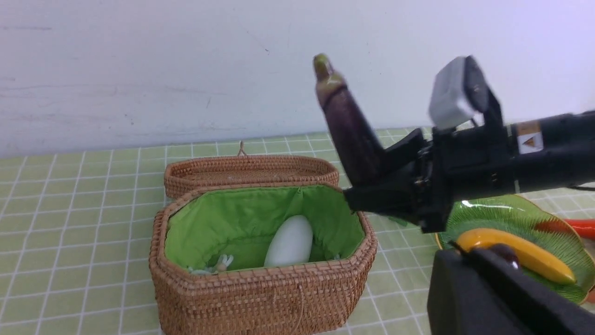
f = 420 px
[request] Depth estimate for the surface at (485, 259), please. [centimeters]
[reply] Maybe 10.7 centimeters.
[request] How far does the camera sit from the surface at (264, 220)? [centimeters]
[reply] Estimated at 59.9 centimeters.
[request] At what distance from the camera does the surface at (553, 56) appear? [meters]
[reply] Approximately 0.958 meters.
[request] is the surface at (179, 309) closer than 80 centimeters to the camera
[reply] Yes.
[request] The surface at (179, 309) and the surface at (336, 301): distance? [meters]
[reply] It's about 0.179 meters.
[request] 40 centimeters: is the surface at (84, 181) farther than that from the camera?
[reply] Yes.
